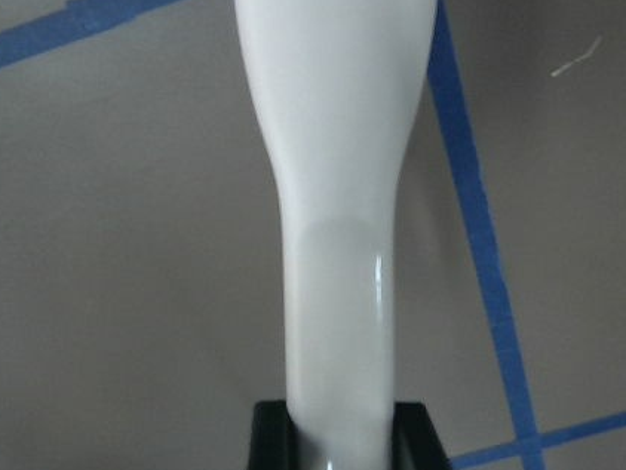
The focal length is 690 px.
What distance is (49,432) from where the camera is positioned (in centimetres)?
29.4

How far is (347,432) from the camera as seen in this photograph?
5.79 inches

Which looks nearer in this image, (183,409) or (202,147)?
(202,147)

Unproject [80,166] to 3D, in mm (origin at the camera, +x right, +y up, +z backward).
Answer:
(-77, 23, -226)

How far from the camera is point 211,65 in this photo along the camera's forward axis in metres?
0.212

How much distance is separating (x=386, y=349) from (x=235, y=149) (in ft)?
0.347

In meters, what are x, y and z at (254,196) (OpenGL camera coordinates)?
(-0.020, 0.013, -0.240)

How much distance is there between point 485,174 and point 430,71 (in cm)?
4.5

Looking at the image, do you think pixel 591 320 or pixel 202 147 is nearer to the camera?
pixel 202 147

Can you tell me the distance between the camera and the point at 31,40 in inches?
7.94

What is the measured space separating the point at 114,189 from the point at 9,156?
3.5cm

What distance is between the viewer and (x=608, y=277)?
275 mm

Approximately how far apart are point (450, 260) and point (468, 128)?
0.055m

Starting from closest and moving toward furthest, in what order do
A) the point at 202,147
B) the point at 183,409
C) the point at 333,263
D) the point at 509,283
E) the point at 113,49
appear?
the point at 333,263, the point at 113,49, the point at 202,147, the point at 509,283, the point at 183,409

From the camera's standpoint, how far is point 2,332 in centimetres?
26.2

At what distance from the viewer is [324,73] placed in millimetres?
127

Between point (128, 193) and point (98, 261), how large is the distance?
0.103 feet

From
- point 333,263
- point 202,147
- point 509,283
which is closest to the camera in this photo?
point 333,263

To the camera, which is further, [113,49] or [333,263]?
[113,49]

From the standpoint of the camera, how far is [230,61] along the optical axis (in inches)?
8.33

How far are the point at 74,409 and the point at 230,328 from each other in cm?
7.8

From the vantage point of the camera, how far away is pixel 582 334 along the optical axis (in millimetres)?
290

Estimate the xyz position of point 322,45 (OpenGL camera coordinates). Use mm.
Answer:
(2, 35, -126)
